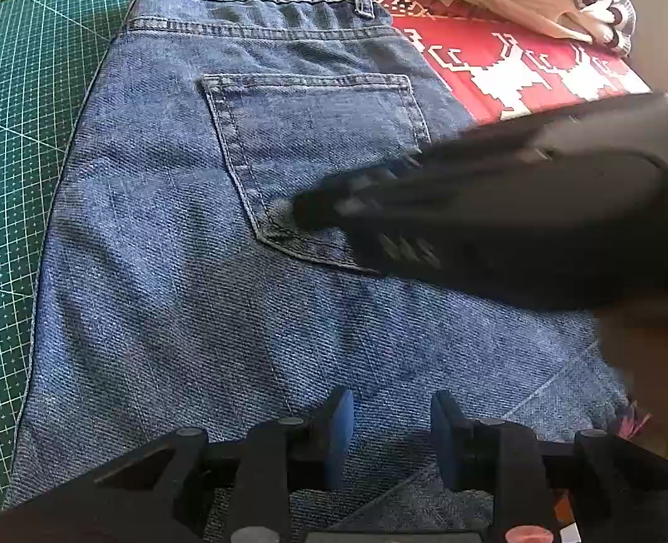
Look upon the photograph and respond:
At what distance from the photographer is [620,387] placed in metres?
0.184

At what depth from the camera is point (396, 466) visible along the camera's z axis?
15.9 centimetres

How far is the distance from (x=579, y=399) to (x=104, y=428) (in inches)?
7.65

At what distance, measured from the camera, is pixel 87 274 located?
0.164m

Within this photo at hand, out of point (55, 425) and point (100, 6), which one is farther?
point (100, 6)

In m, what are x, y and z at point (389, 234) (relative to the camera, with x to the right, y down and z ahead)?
(0.014, -0.009, 0.115)

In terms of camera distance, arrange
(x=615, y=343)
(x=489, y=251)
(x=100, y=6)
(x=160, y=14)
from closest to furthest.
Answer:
(x=489, y=251), (x=615, y=343), (x=160, y=14), (x=100, y=6)

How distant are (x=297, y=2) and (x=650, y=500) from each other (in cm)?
32.7

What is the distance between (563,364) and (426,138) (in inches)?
5.46

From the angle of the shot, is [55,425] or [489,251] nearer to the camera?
[489,251]

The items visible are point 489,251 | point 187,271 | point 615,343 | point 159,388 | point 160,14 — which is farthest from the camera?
point 160,14

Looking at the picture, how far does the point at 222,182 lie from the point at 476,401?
5.70 inches

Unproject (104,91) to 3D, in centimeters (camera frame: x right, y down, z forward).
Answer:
(-11.6, -8.9, 19.9)

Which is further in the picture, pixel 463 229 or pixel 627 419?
pixel 627 419

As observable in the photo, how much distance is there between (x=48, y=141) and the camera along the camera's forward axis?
209 mm

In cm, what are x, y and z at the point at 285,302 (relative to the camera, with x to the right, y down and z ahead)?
(-1.9, 1.2, 18.2)

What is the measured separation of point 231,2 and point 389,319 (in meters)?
0.237

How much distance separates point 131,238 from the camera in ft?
0.581

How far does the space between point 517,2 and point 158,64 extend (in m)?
0.347

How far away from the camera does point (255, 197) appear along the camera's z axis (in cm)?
20.3

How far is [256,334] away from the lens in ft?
0.569

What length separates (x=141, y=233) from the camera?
0.590 ft

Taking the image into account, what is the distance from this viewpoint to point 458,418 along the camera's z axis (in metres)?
0.110
